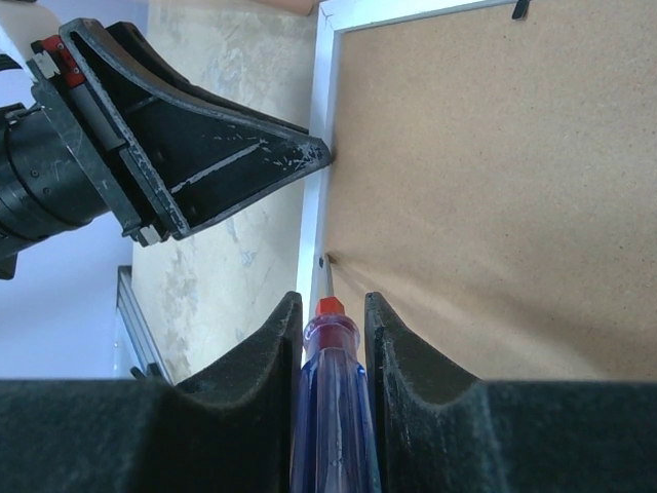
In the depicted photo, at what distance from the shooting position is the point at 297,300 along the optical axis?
13.5cm

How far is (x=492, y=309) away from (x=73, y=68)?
0.195 m

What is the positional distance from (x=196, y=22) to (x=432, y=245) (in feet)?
1.091

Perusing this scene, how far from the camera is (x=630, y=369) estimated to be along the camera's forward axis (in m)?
0.126

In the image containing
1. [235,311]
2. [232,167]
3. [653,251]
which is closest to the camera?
[653,251]

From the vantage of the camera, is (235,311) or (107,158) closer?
(107,158)

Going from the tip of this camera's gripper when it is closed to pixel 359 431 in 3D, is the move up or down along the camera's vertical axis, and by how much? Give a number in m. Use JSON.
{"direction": "down", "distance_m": 0.027}

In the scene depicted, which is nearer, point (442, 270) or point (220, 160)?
point (442, 270)

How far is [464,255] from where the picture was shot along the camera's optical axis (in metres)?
0.170

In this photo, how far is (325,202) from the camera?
24.4 cm

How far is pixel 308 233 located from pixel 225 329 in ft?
0.582

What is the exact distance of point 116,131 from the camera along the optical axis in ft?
0.653

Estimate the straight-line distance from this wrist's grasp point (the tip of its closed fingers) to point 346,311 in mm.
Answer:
84

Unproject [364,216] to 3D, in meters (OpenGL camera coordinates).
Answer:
(0.018, 0.015, -0.217)

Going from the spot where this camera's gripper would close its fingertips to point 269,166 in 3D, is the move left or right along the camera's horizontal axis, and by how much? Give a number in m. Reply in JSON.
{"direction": "left", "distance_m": 0.032}

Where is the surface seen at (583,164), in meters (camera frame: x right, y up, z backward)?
(0.081, 0.026, -0.139)

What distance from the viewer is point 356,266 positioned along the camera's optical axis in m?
0.224

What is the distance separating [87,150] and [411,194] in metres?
0.140

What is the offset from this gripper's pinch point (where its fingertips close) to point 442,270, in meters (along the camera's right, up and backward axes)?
(0.044, 0.008, -0.030)

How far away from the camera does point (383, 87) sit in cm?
21.1

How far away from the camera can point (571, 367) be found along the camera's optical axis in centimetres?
13.9

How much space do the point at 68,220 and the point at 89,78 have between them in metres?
0.075

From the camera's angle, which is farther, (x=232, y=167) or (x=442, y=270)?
(x=232, y=167)

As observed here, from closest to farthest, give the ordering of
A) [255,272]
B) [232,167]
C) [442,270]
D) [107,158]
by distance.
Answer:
[442,270] < [107,158] < [232,167] < [255,272]

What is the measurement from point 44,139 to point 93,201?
0.034 metres

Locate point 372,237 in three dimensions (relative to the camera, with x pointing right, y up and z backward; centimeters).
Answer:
(2.1, 0.4, -21.3)

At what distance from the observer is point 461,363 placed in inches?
6.84
